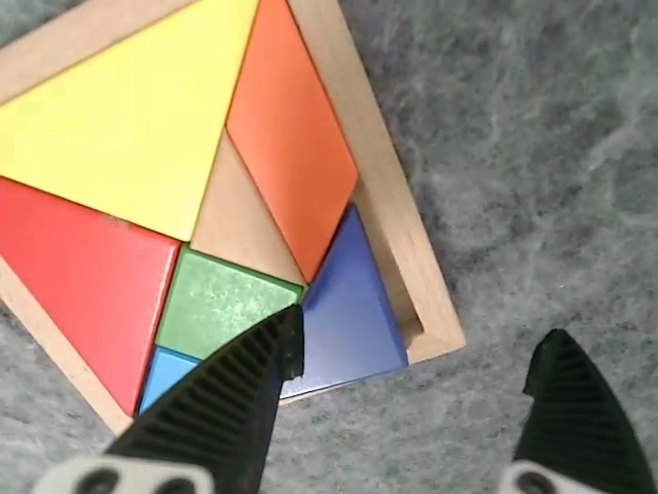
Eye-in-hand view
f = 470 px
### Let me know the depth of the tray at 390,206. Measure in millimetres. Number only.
127

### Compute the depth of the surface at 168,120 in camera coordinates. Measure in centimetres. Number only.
11.9

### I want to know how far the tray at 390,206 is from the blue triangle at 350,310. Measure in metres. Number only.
0.034

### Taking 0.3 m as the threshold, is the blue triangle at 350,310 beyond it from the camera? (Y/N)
N

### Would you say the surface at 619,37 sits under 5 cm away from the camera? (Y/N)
N

